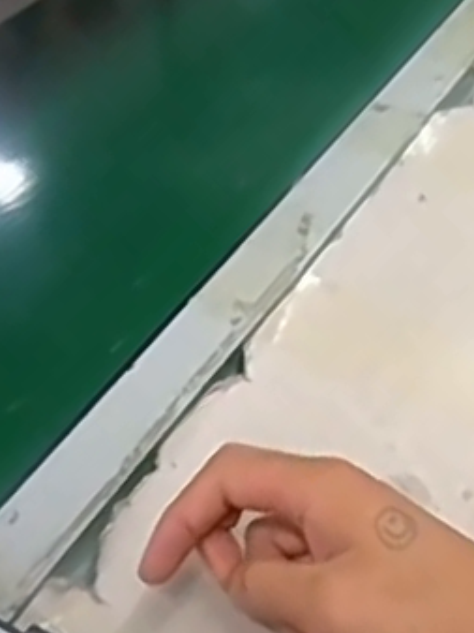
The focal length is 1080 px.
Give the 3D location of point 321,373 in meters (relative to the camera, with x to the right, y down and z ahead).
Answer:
(0.041, 0.027, 0.531)

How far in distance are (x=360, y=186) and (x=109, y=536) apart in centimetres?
26.7

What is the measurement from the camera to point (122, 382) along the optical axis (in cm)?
53.3

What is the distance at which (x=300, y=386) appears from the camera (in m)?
0.53

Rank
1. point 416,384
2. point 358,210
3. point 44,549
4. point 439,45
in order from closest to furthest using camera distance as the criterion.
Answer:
1. point 44,549
2. point 416,384
3. point 358,210
4. point 439,45

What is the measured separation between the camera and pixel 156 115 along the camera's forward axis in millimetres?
1436

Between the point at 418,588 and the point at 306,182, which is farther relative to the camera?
the point at 306,182

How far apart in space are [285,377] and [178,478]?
7.8 cm

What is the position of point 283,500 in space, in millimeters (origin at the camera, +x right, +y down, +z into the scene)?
(17, 67, 403)

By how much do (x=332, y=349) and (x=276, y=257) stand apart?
0.07 meters

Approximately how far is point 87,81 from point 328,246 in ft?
2.76

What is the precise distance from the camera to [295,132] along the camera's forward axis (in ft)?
5.03

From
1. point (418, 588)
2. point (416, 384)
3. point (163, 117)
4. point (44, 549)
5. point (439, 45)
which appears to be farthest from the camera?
point (163, 117)

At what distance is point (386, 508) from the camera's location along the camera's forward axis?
39.2 centimetres

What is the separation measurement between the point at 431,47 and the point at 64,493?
0.42 metres

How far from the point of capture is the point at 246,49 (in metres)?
1.46

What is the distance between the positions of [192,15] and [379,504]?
111.4cm

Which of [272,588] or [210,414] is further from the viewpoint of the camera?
[210,414]

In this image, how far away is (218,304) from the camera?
0.57m

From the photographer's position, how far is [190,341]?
55.2 centimetres

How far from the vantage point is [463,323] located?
0.56m

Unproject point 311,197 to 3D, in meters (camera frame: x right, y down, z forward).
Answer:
(0.044, -0.070, 0.625)

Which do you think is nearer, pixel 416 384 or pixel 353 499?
pixel 353 499
